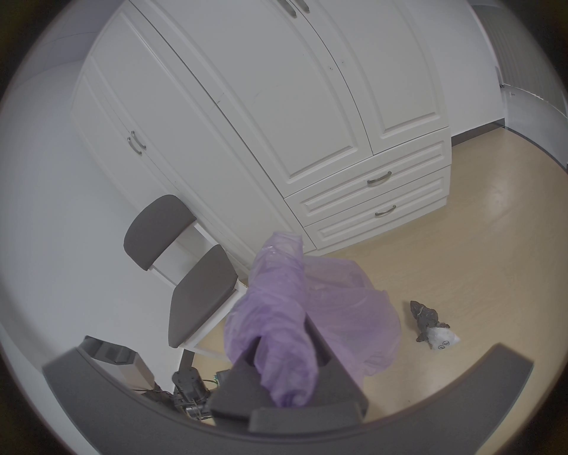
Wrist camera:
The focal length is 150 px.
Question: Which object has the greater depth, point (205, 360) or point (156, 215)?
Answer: point (205, 360)

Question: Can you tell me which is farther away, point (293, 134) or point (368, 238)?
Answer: point (368, 238)

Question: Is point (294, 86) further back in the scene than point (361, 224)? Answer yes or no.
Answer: no

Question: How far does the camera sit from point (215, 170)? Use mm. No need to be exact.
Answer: 566 mm

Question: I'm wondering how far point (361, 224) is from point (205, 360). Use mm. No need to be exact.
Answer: 1271 mm

